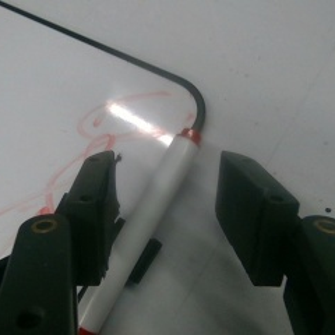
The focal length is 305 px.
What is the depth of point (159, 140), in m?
0.13
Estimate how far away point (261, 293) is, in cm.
10.5
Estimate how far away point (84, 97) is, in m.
0.14
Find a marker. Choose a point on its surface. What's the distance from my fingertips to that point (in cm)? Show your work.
Where the fingertips would meet: pixel (167, 184), depth ≈ 11.2 cm
Marker: pixel (155, 203), depth ≈ 11.4 cm
Ahead = object depth - fingertip depth = 11.4 - 11.2 = 0.2 cm
Right of the fingertips ≈ -0.4 cm
Down from the fingertips ≈ 0.7 cm
Distance = √(ahead² + right² + down²) = √(0.2² + (-0.4)² + 0.7²) = 0.8 cm
